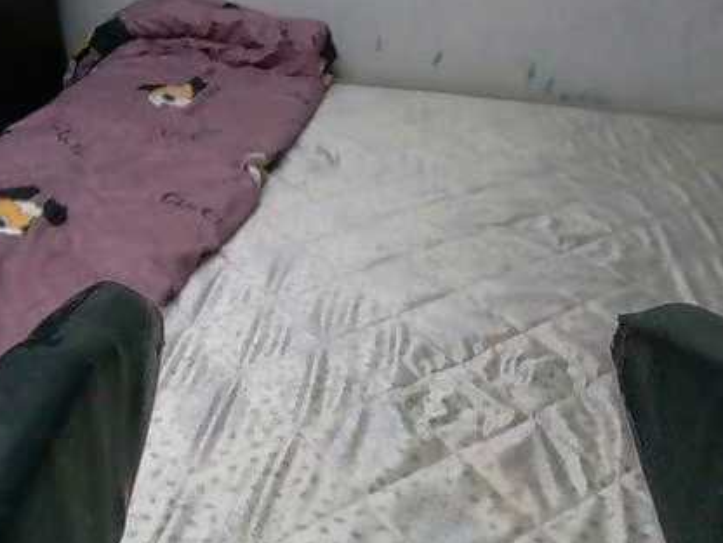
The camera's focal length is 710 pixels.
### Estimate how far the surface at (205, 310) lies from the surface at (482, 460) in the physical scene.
12.8 inches

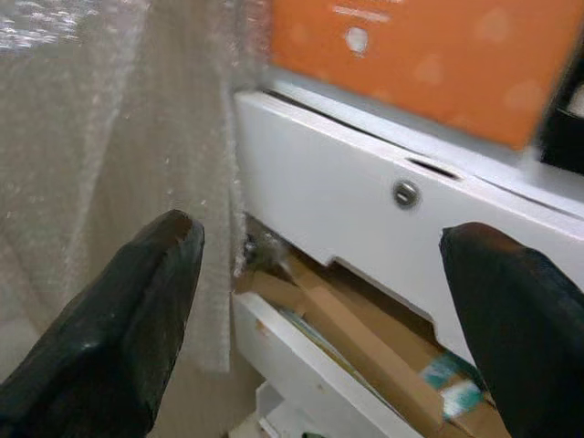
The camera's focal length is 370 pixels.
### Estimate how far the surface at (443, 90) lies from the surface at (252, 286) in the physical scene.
12.7 inches

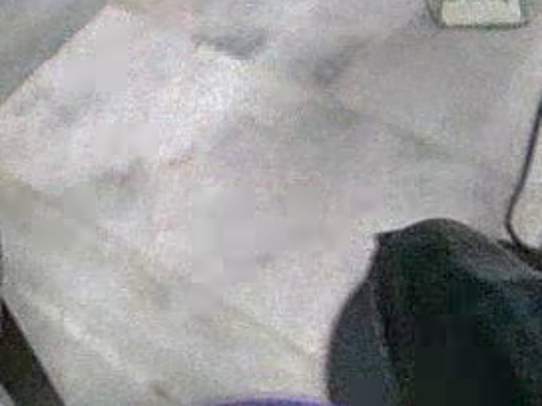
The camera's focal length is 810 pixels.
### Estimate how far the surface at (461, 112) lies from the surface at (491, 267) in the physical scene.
34.9 inches

